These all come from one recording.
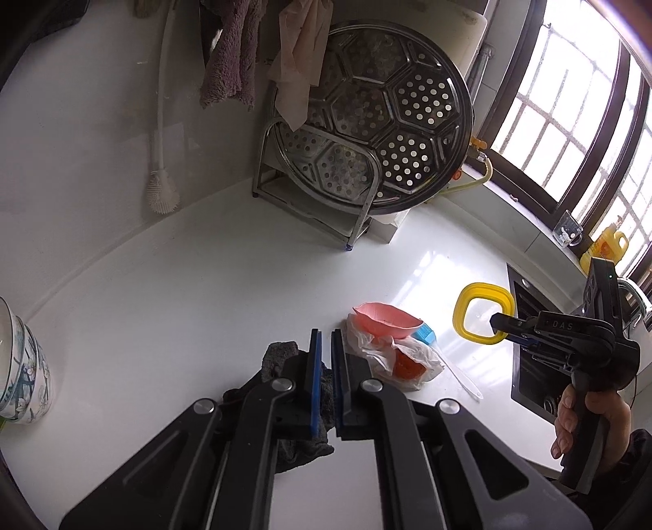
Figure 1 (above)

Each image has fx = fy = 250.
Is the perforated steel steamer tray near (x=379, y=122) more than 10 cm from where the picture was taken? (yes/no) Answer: yes
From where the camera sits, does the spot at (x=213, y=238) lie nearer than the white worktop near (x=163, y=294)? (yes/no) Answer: no
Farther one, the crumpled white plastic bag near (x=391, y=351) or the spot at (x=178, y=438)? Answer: the crumpled white plastic bag near (x=391, y=351)
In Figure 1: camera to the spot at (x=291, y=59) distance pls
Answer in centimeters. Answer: 22.6 cm
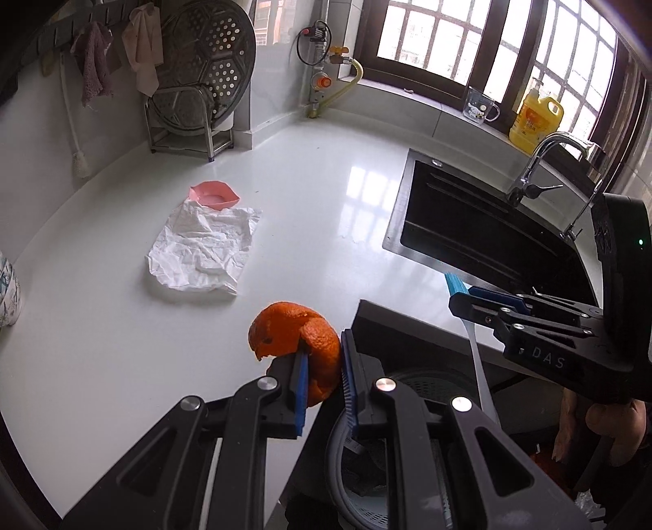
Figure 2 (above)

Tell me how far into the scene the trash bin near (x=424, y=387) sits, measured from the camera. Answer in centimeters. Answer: 35.1 cm
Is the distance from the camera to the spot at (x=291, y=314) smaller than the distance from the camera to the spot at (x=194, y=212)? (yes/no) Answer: yes
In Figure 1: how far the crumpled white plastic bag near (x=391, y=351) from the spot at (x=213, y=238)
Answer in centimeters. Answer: 29.6 cm
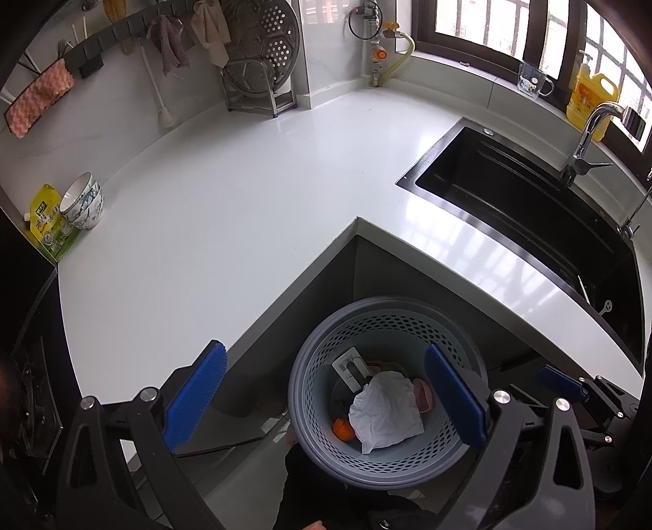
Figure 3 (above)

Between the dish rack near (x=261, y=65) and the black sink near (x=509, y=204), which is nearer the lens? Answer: the dish rack
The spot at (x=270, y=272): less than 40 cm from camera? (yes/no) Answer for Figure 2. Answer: yes
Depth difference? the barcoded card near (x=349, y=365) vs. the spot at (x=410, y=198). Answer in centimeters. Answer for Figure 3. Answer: 8.7 cm
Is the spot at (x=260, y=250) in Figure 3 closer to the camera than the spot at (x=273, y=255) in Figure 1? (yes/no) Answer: yes
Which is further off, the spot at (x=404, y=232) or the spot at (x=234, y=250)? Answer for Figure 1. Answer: the spot at (x=404, y=232)
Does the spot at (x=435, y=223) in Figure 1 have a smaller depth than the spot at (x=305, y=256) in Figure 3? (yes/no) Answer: no
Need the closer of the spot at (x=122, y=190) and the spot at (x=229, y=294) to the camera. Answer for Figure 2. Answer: the spot at (x=229, y=294)
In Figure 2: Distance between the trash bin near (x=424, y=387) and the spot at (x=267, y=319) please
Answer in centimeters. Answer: 34.3 cm
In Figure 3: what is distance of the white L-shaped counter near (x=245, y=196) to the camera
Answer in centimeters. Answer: 36.6 cm
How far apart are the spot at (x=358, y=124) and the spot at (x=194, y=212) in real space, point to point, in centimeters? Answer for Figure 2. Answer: 57.1 cm
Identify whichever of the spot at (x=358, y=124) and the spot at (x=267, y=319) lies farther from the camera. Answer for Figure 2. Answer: the spot at (x=358, y=124)
